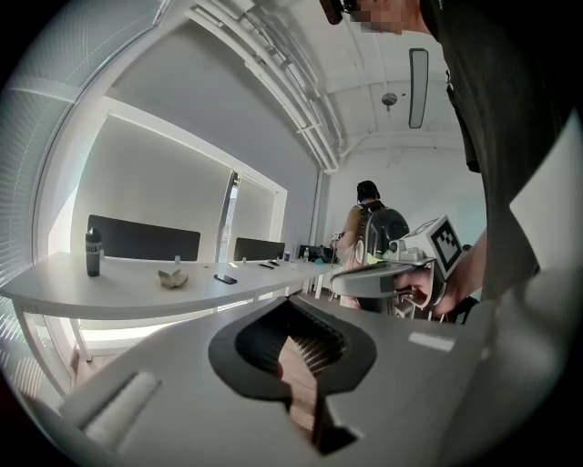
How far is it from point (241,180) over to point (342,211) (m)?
Approx. 2.44m.
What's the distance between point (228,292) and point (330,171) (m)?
Approx. 3.32m.
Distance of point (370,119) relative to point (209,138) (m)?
Approx. 2.98m.
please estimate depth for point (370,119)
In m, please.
Approx. 2.10m.
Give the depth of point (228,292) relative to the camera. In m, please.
Approx. 0.62m.
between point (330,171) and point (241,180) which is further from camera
Point (330,171).
